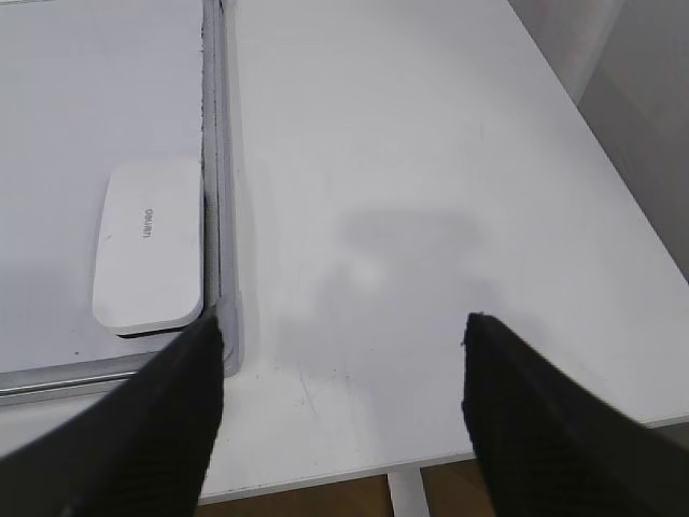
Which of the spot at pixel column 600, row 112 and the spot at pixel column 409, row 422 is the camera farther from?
spot at pixel column 600, row 112

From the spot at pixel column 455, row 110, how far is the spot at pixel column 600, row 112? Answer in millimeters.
399

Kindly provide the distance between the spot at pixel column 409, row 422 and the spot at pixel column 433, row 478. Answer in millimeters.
32

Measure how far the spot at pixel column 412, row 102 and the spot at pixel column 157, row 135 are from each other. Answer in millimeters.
218

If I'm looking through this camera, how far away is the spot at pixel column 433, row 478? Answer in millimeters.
296

